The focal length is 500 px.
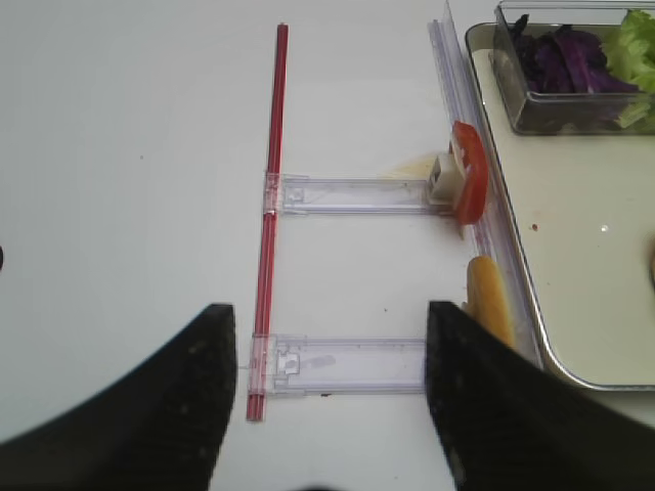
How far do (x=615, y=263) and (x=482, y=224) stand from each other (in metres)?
0.10

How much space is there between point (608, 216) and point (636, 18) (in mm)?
208

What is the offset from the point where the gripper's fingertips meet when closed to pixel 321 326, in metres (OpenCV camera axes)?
(-0.006, 0.045, 0.228)

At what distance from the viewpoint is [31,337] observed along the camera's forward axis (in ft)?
1.12

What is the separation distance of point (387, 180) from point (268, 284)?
13.6 centimetres

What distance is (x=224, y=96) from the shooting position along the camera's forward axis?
0.48 m

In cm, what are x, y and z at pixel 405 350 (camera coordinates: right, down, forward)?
(5.2, 8.7, 34.1)

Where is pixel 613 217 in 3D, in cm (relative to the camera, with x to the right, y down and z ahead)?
(22.8, -0.4, 40.6)

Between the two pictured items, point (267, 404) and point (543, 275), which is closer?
point (267, 404)

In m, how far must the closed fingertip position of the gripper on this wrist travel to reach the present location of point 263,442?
0.22

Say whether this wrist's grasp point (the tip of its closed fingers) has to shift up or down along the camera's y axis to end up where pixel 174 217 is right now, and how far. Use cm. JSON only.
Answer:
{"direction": "up", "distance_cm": 3.2}

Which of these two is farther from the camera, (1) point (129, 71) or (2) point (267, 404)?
(1) point (129, 71)

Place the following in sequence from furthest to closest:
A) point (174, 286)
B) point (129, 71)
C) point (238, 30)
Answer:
point (238, 30) > point (129, 71) > point (174, 286)

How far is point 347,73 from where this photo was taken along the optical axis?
0.50 meters

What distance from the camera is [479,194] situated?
35.6cm

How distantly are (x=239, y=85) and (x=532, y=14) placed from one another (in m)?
0.30

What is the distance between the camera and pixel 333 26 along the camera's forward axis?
539mm

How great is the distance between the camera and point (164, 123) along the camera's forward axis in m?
0.46

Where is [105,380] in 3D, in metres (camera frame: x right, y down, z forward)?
(-0.144, 0.102, 0.326)

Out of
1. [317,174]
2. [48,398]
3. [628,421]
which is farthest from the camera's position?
[317,174]

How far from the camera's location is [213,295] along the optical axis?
0.36 m

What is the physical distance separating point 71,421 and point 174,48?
0.50 m

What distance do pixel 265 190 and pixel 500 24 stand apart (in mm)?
282

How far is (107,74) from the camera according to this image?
0.49m

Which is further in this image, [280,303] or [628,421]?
[280,303]

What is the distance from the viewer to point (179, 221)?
396mm

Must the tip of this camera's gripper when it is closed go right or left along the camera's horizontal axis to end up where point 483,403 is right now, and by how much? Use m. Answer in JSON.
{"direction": "right", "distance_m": 0.025}
